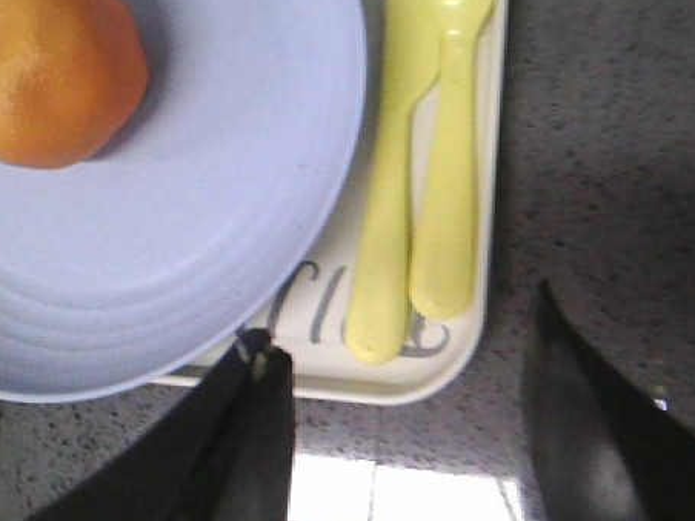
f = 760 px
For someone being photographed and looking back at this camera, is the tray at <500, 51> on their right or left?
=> Left
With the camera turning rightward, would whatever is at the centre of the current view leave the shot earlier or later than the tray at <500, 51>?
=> Earlier
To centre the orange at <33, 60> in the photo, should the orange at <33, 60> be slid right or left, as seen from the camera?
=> Right
